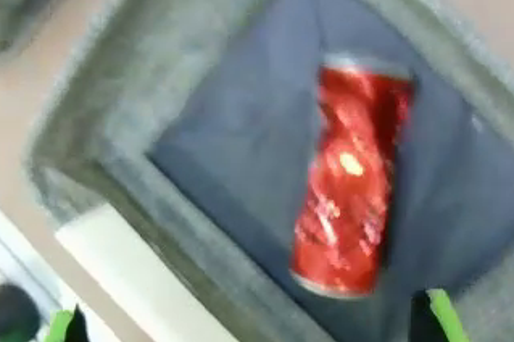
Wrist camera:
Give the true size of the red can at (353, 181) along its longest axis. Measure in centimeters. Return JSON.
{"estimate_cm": 12.7}
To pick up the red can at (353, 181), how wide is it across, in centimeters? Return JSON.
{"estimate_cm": 4.7}
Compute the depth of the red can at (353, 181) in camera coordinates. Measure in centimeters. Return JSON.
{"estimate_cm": 31.2}
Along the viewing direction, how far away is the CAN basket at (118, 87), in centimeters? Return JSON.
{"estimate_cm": 35.3}
